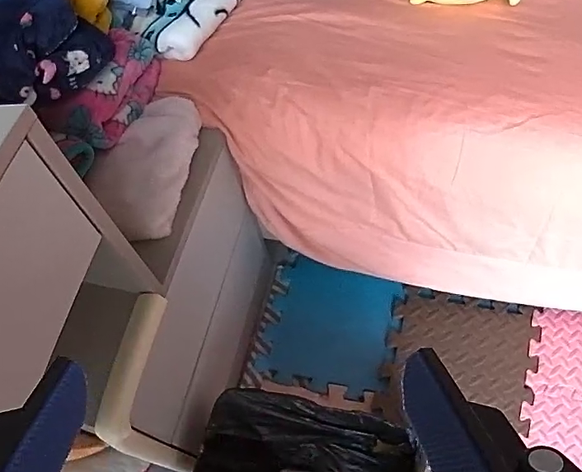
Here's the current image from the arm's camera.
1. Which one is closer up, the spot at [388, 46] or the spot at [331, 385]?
spot at [388, 46]
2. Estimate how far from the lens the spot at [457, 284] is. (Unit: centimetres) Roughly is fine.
91
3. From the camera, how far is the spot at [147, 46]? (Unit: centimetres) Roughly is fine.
72
